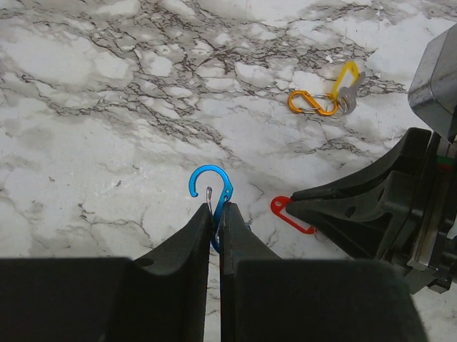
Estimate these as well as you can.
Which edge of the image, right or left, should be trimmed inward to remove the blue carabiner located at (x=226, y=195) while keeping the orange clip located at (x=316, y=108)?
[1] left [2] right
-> 1
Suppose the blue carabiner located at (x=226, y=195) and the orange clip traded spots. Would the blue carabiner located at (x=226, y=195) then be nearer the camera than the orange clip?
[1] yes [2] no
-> 2
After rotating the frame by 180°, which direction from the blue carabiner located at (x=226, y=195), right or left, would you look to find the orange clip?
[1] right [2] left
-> 2
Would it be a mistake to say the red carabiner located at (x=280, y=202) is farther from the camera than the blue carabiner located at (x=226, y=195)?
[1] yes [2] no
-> 2
